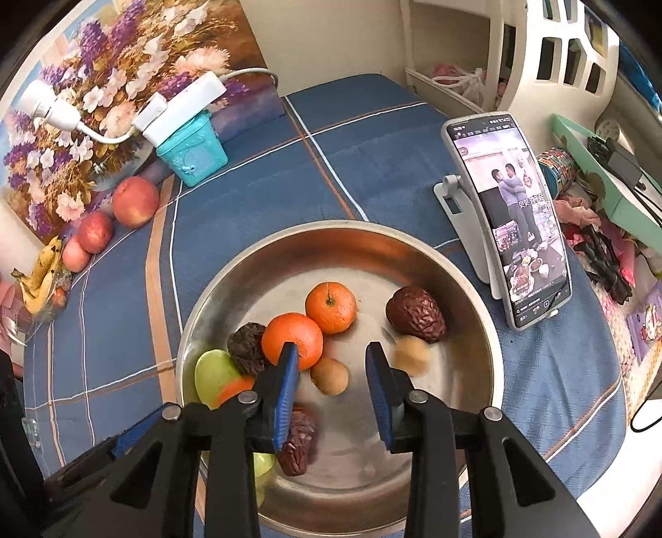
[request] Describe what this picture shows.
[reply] A two-fingered gripper reaches over a metal bowl holding fruit and other small items on a cloth-covered table, with a propped-up device, more fruit and a floral picture around it.
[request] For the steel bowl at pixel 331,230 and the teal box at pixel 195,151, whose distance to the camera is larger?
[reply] My answer is the teal box.
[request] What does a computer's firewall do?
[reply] A firewall monitors network traffic and blocks connections that its rules do not allow.
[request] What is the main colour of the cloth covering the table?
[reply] The cloth is mainly blue.
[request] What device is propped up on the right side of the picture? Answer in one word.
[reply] Smartphone
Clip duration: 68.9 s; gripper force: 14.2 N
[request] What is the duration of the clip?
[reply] 68.9 s
